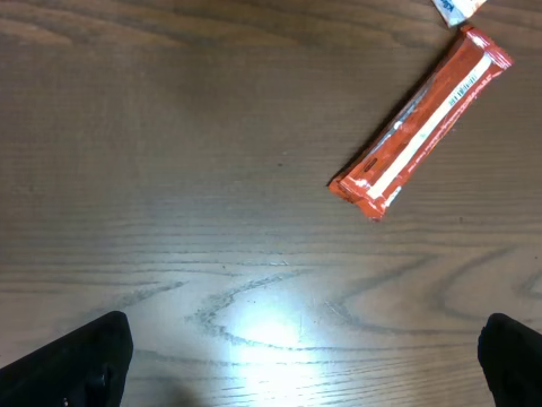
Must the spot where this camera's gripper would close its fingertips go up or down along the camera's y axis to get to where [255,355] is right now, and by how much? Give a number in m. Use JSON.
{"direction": "down", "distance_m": 0.095}

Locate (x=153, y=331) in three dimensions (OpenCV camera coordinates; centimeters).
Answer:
(-9.3, 10.2, 29.8)

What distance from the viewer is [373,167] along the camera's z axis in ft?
0.949

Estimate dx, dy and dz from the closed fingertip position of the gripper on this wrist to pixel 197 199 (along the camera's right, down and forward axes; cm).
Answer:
(-6.4, -3.7, 19.6)

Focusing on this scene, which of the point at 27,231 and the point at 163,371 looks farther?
the point at 163,371

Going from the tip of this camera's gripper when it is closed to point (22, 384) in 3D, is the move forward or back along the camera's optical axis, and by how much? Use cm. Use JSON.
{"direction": "back", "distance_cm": 2.9}

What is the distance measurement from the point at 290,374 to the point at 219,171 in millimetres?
185

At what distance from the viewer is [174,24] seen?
0.275 metres

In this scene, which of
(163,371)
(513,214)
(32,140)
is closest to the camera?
(32,140)

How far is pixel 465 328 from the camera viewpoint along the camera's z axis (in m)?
0.335

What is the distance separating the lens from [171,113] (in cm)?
28.2

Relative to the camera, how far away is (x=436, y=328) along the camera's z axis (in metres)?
0.331

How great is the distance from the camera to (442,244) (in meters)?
0.323

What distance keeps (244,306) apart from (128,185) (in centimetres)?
13.2

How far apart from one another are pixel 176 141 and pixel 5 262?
0.491 feet

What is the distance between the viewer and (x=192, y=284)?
29.8 cm

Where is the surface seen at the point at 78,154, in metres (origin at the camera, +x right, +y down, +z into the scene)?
(-0.139, -0.036, 0.277)

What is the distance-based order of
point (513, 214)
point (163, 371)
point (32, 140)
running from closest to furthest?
point (32, 140)
point (163, 371)
point (513, 214)

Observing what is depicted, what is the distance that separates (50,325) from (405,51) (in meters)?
0.354

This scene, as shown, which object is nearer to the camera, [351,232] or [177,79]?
[177,79]

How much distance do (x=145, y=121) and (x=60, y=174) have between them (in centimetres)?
7.1

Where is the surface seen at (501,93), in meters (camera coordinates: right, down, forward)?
(0.210, -0.100, 0.315)

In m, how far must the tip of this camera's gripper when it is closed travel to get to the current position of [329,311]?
0.233

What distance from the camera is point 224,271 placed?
30.0cm

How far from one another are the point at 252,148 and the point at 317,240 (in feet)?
0.305

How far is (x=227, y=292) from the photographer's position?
0.302 metres
